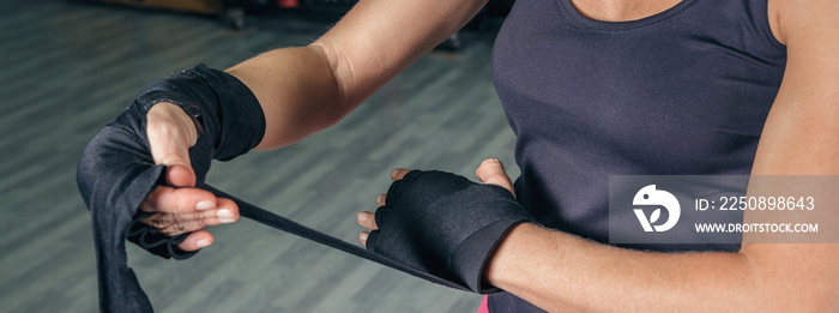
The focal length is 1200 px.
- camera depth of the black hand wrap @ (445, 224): 106.8 centimeters
